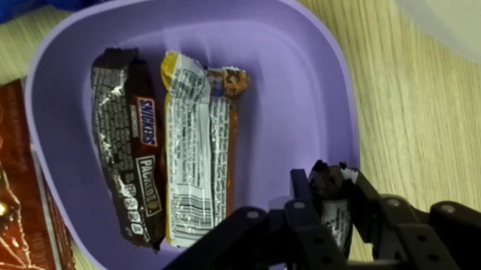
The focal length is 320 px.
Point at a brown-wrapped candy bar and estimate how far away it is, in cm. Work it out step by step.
Location: (126, 123)
Edge pixels: (109, 48), (153, 249)
Span in the image = sqrt((153 - 109)^2 + (249 - 48)^2) = 206 px
Real span: about 12.3 cm
Depth = focal length * real span / span in the image = 320 * 12.3 / 206 = 19.1 cm
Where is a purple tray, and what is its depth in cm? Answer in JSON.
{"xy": [262, 36], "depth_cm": 19.1}
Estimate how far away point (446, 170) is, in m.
0.219
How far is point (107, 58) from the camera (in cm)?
18.0
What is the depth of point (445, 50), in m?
0.194
